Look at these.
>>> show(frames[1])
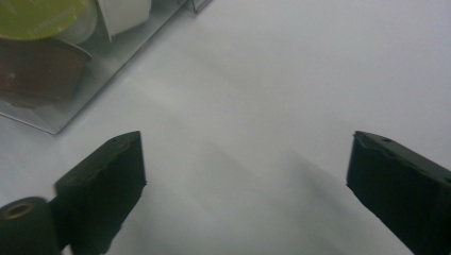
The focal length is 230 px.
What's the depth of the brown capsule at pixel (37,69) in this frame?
10.5 centimeters
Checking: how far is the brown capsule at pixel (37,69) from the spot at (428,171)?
15.2 centimeters
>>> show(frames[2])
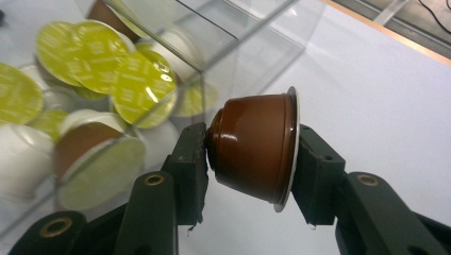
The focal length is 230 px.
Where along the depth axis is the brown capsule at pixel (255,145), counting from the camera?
8.5 centimeters
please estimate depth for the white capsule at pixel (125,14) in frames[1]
12.8 centimeters
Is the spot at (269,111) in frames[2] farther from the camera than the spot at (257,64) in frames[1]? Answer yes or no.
No
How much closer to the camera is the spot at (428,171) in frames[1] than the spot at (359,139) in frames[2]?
17.9 centimeters
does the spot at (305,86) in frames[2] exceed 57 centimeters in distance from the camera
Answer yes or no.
No
